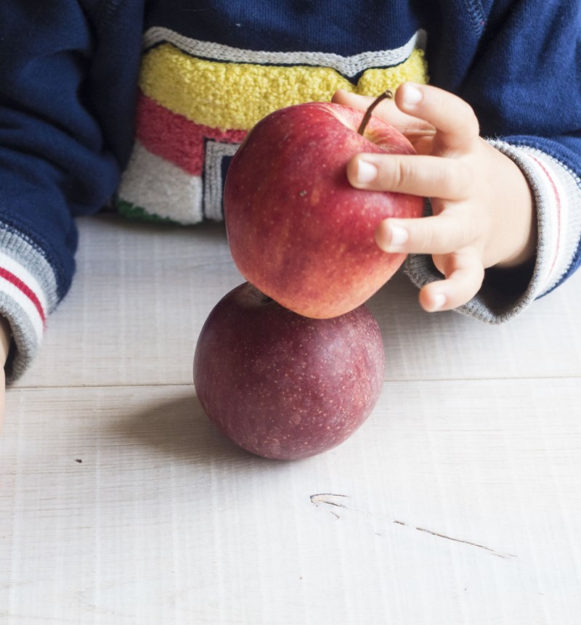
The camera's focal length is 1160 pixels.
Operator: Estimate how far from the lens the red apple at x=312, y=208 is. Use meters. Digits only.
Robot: 0.414
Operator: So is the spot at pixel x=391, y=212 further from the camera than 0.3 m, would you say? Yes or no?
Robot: yes
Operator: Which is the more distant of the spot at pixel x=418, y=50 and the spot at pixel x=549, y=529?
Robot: spot at pixel x=418, y=50
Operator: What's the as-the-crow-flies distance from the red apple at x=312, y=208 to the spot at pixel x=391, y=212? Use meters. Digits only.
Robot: 0.031
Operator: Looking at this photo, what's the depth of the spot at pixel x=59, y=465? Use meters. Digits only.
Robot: 0.512
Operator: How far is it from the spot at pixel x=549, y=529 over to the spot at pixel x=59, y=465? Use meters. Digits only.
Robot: 0.216
